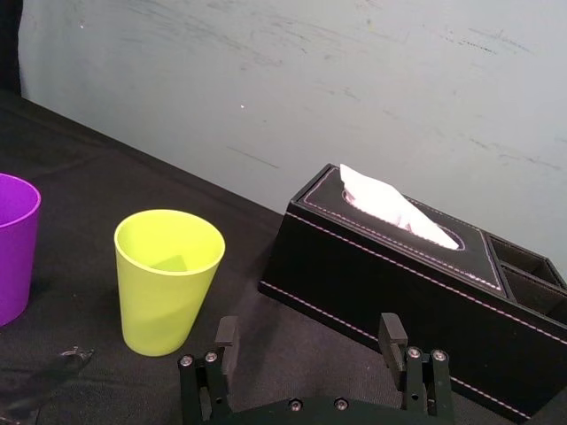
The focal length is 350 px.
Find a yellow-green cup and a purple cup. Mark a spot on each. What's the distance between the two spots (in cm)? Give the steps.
Yellow-green cup: pixel (166, 279), depth ≈ 18.6 cm
Purple cup: pixel (13, 243), depth ≈ 18.7 cm
Gap in the image plane ≈ 8.5 cm
Depth gap = 18.7 - 18.6 = 0.1 cm
Total distance = √(gap in the image plane² + depth gap²) = √(8.5² + 0.1²) = 8.5 cm
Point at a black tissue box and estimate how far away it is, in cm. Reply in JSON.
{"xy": [399, 266], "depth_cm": 25.7}
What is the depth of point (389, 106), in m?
0.592
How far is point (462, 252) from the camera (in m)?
0.286
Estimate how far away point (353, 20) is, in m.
0.563
